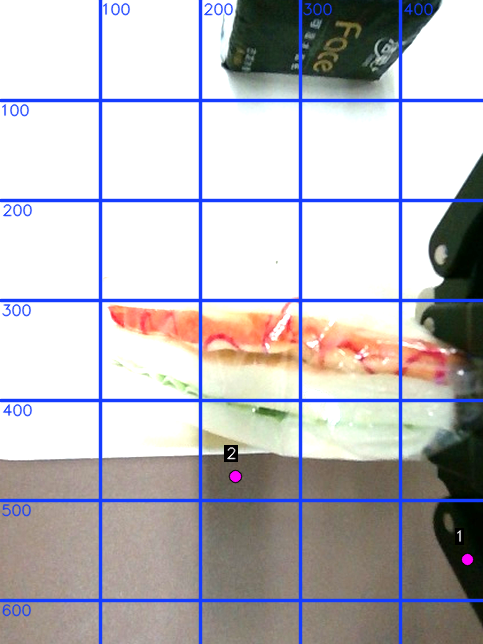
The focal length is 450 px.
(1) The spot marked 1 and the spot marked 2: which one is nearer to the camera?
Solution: The spot marked 1
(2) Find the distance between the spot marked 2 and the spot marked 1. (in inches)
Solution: 4.6 inches
